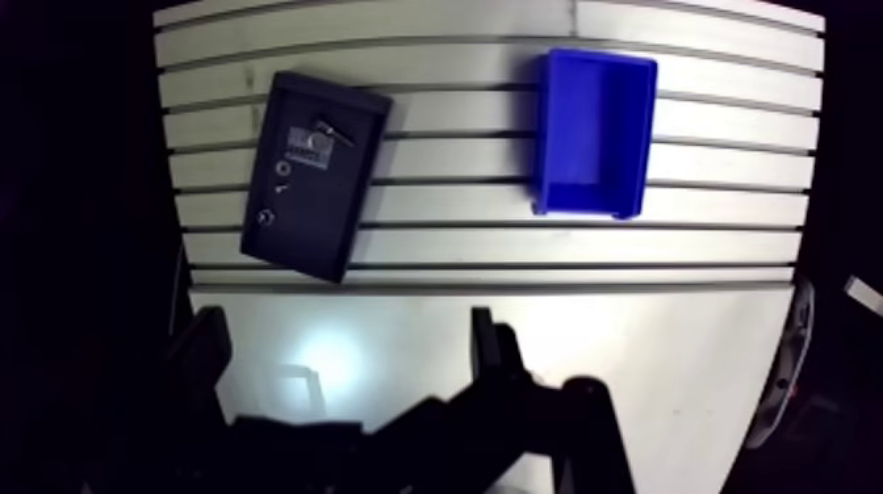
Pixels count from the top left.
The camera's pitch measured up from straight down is 20 deg.
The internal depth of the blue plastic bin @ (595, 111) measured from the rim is 7.5cm.
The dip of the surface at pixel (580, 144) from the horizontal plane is 2 deg.
